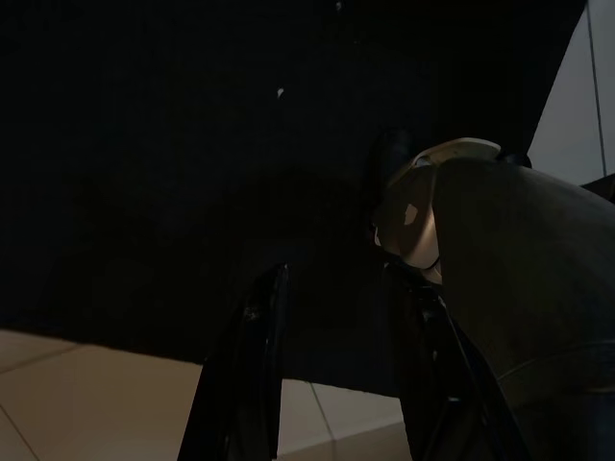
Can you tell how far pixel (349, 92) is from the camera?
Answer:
Estimated at 55.4 centimetres.
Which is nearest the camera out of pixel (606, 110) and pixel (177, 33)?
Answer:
Pixel (177, 33) is nearer the lens.
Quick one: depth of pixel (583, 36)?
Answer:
58.5 centimetres from the camera.
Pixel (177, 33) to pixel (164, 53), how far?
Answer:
They're about 3.2 centimetres apart.
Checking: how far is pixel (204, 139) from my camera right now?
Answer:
It's about 54.7 centimetres away.
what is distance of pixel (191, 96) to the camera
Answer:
53.8 centimetres from the camera.
